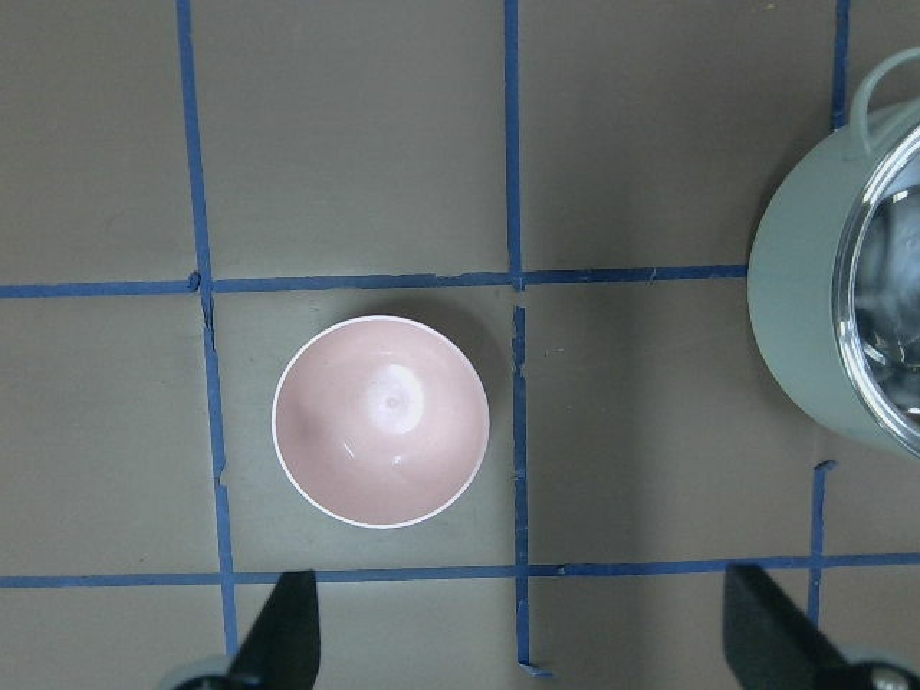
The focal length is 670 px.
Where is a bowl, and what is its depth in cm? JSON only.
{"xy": [381, 423], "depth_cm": 52.1}
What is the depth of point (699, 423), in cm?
52.6
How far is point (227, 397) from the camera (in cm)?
52.4
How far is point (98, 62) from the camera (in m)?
0.492
